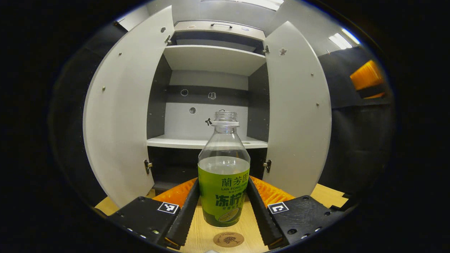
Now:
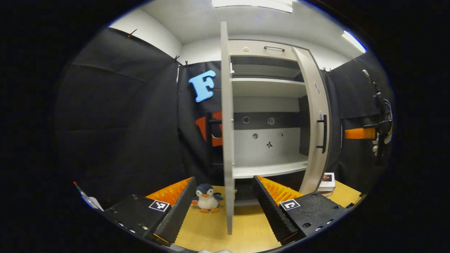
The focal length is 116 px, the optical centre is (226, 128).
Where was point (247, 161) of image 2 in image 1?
[179, 135]
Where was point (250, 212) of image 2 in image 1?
hidden
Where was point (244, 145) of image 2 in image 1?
[179, 118]
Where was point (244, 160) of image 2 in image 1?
[176, 133]
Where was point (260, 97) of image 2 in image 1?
[203, 71]
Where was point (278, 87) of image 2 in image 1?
[217, 55]
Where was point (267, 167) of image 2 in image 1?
[194, 140]
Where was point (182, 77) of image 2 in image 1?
hidden
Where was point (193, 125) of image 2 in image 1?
hidden
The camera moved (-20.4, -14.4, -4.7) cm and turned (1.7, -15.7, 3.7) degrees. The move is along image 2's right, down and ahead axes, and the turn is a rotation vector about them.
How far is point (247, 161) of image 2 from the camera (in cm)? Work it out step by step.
Same point in image 1: (179, 135)
Lens distortion: too large to triangulate
Depth ≈ 63.7 cm
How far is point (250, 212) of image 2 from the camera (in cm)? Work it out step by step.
Same point in image 1: hidden, so can't triangulate
Depth ≈ 49.7 cm
